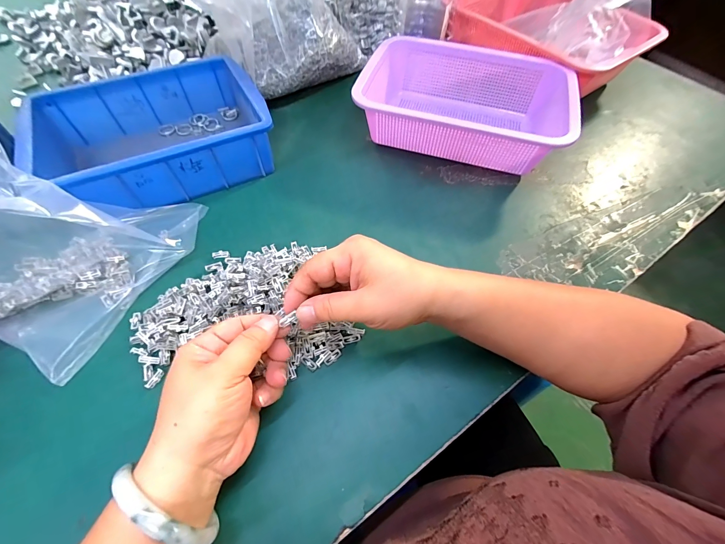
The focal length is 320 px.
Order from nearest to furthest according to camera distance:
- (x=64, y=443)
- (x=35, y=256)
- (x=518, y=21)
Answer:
(x=64, y=443)
(x=35, y=256)
(x=518, y=21)

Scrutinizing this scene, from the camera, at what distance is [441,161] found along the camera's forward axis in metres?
0.427

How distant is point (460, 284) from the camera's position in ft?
0.748

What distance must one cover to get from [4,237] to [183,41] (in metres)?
0.384

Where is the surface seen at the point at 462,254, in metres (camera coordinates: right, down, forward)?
(0.110, -0.019, 0.348)

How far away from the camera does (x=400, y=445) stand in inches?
9.77

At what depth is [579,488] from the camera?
196 millimetres

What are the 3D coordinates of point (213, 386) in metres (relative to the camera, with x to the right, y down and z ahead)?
(-0.088, 0.067, 0.186)

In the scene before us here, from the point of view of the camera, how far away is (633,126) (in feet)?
1.562

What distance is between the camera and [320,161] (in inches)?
16.76

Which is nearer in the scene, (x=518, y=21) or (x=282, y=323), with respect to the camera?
(x=282, y=323)

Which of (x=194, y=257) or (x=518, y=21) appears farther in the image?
(x=518, y=21)

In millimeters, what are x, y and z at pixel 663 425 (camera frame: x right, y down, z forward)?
(201, 103, 212)

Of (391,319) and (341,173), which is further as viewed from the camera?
(341,173)

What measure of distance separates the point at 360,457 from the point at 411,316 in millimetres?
119

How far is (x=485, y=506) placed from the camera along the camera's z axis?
0.702 feet

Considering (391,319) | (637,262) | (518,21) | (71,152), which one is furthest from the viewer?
(518,21)

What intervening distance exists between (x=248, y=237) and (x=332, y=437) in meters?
0.223

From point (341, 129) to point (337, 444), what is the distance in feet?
1.300

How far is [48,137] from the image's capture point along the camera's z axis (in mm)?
360

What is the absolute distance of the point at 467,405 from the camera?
0.870 ft

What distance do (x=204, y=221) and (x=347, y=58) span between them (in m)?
0.350

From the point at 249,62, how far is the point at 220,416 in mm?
445
